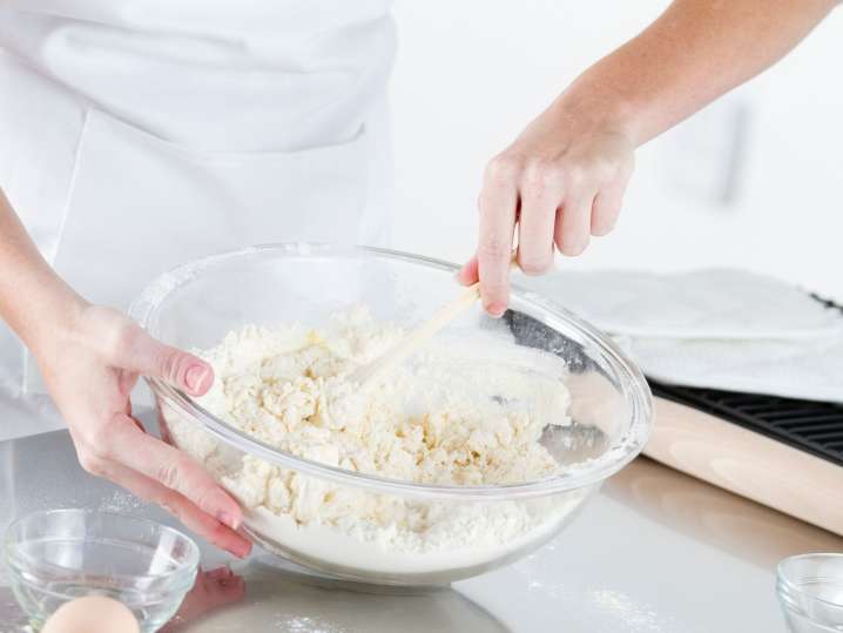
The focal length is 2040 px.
The estimated distance from point <316, 20> to the wooden spoon near <415, 338> is 0.282 m.
Straight-line distance, point <295, 385> to point <153, 153>: 0.257 m.
Between the wooden spoon and point <153, 153>, the one that lies farther from the camera is point <153, 153>.
Point <295, 385> sits 1.096 m from the camera.
Looking through the camera, point <316, 20> is about 1.300 m away.
From the lens, point <291, 301> is about 1.180 m away.
